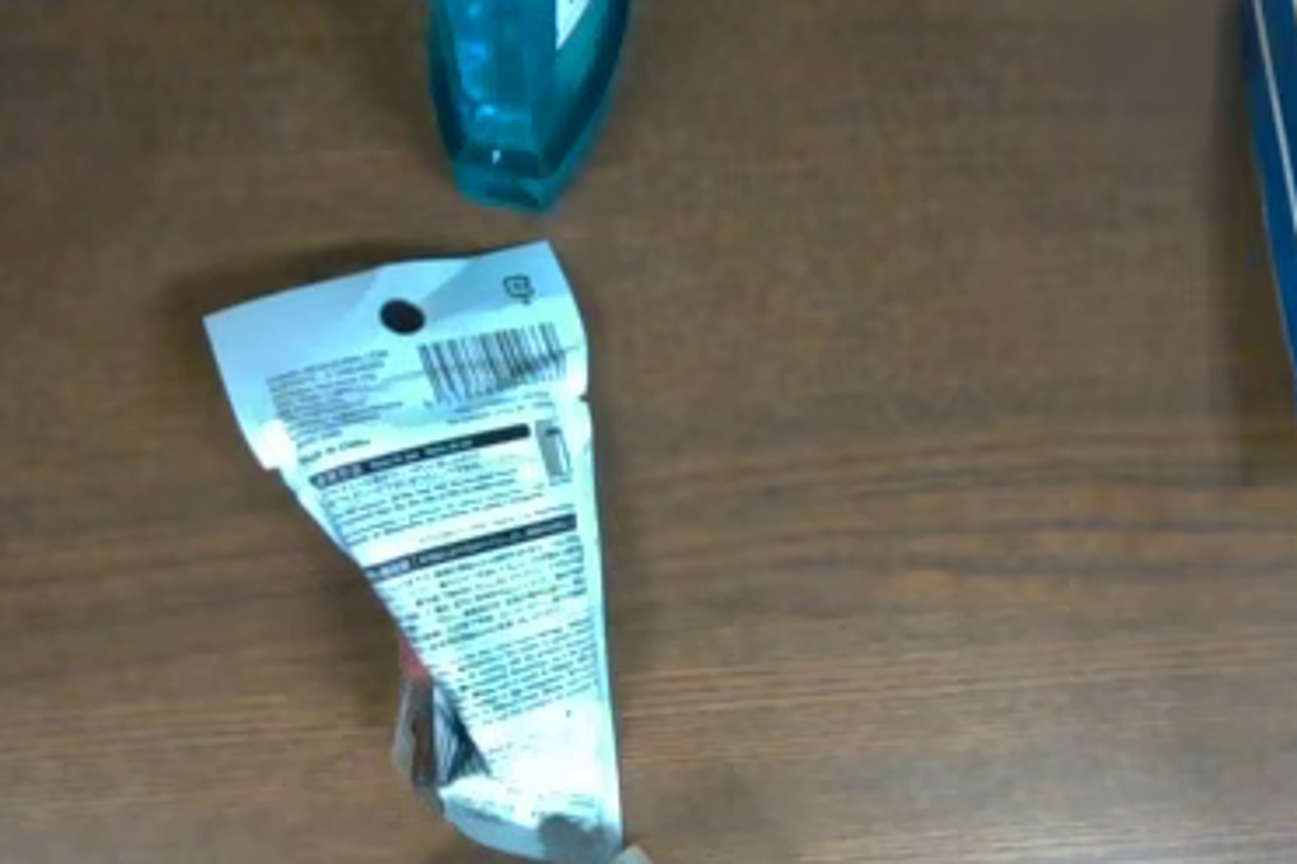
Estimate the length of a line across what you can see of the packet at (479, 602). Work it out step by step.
Actual size ≈ 13.7 cm
Endpoints: (377, 270), (559, 862)
Apparent size = √((559 − 377)² + (862 − 270)²) = 619 px
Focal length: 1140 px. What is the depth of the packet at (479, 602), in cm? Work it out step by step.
Distance from the camera = focal length × actual size / apparent size = 1140 × 13.7 / 619 = 25.2 cm
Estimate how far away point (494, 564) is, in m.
0.236
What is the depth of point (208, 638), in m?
0.259
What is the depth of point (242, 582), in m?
0.259
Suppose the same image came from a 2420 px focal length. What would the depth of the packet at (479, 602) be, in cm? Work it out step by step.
Distance from the camera = focal length × actual size / apparent size = 2420 × 13.7 / 619 = 53.6 cm
